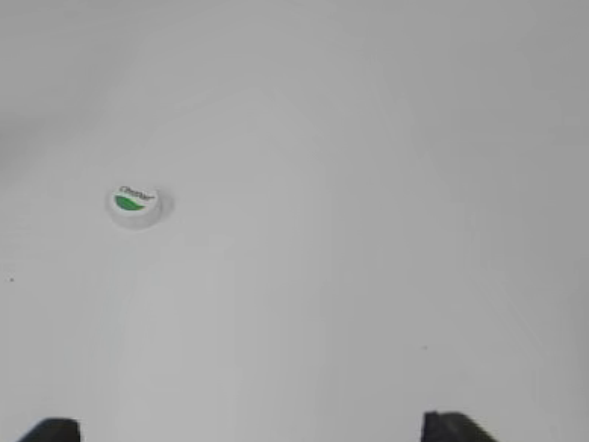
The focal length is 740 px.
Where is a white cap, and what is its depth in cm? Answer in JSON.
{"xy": [134, 206], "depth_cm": 48.3}
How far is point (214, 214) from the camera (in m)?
0.49
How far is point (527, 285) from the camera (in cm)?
45.6
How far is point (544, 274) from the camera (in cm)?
46.1
